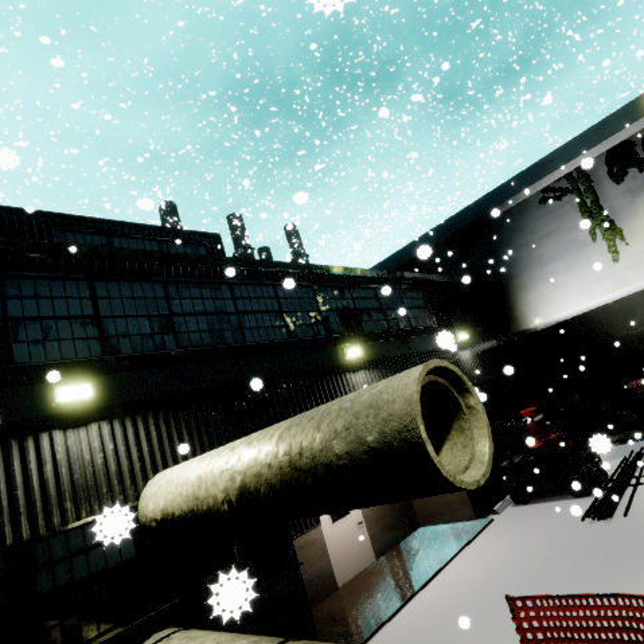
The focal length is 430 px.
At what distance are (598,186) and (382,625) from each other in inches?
628

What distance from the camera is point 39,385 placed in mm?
6541

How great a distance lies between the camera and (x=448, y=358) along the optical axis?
14.2 m

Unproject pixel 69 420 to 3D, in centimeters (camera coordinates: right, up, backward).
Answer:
(-358, -140, -660)

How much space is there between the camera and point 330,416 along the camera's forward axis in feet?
13.1

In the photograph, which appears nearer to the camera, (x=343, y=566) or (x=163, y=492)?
(x=163, y=492)

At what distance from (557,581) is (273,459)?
6153mm

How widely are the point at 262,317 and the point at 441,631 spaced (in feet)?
22.2

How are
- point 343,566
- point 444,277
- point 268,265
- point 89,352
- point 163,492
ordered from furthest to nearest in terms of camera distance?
point 444,277 > point 343,566 > point 268,265 > point 89,352 > point 163,492

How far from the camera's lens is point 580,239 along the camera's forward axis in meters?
15.7

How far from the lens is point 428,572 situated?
9.50 m

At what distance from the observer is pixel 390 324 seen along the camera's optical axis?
510 inches

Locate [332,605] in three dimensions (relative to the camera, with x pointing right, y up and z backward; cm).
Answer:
(29, -628, -968)

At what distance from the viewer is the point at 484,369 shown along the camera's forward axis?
1557 centimetres

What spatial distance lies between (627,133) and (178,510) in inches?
698

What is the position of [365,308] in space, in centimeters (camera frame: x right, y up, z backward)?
(131, 40, -1244)

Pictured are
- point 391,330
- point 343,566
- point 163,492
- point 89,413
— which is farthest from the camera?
point 391,330

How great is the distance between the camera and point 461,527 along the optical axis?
1162 cm

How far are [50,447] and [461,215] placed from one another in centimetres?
1667

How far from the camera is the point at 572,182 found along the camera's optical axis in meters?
15.7

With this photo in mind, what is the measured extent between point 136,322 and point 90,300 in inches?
30.5

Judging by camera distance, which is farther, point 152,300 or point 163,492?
point 152,300

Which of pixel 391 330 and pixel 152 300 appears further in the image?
pixel 391 330
